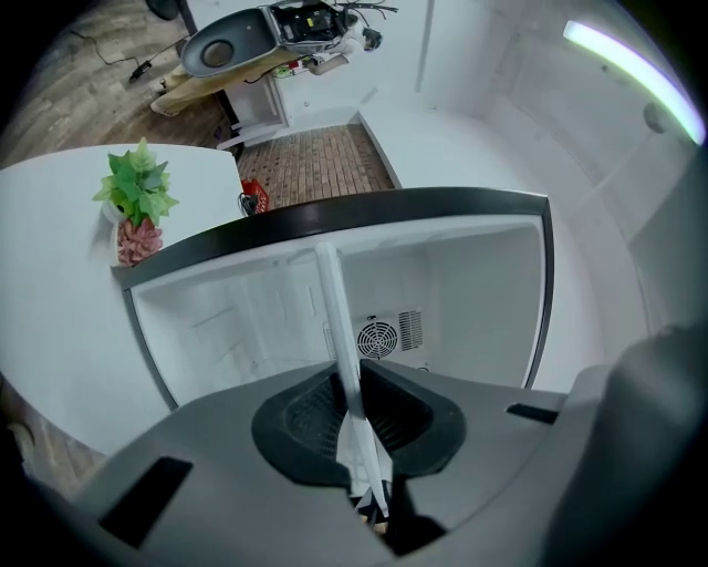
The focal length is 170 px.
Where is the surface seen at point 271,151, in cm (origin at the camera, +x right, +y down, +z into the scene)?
(-81.4, -129.5, 131.3)

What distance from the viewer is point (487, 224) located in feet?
0.341

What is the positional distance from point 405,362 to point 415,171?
1141 mm

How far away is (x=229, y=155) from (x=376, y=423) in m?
0.633

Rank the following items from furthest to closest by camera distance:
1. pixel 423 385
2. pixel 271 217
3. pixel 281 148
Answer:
pixel 281 148
pixel 271 217
pixel 423 385

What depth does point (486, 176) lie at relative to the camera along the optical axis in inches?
37.52

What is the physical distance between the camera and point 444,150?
104.5 cm

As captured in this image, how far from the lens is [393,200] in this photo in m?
0.092

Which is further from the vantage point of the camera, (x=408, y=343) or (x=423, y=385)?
(x=408, y=343)

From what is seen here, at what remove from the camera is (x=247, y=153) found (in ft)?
4.396

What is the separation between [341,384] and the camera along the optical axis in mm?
89

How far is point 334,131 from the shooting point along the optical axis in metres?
1.393

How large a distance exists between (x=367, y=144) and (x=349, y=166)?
405 mm

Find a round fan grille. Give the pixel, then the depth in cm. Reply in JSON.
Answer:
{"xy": [376, 336], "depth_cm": 31.6}

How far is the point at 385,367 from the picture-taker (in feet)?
0.302

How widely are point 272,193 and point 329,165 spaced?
0.501 meters

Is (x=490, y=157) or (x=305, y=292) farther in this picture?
(x=490, y=157)

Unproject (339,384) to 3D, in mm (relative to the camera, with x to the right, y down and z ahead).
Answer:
(-8, 61, 88)
